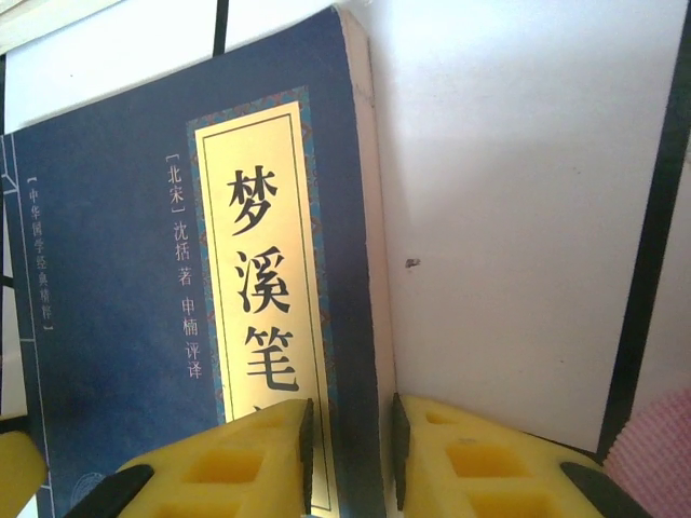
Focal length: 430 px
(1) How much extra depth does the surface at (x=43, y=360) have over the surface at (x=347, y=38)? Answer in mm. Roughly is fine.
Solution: 52
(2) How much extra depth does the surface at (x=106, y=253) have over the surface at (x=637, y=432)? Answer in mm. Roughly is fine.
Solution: 44
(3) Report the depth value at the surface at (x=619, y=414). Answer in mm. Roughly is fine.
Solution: 75
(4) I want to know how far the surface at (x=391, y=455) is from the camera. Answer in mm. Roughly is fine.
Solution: 90
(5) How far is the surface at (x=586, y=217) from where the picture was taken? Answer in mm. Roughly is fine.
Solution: 75
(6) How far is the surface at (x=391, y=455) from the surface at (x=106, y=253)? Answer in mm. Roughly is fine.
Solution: 92
